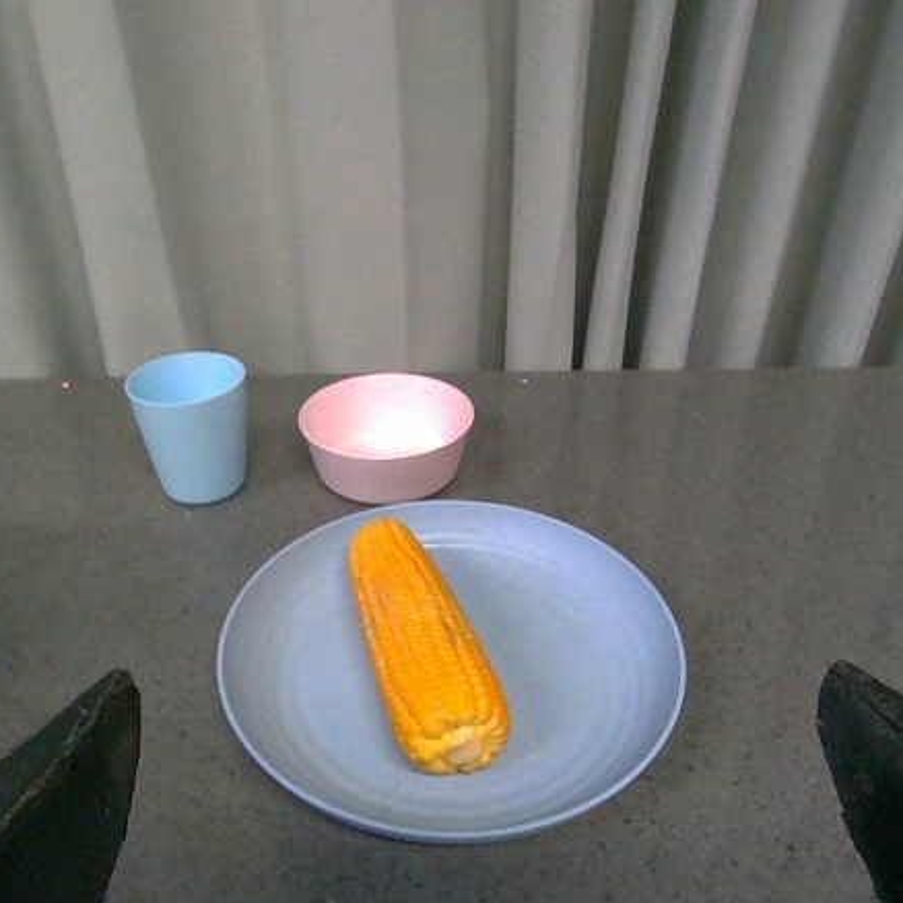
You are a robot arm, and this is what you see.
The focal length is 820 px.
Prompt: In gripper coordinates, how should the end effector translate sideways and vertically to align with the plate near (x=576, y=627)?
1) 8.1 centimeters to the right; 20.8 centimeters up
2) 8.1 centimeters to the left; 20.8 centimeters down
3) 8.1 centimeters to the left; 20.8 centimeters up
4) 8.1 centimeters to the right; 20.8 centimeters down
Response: 4

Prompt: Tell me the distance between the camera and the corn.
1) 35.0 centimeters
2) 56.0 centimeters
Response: 1

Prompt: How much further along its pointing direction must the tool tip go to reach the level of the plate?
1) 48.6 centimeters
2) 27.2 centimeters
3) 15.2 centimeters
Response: 2

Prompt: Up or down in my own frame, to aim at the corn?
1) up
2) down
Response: 2

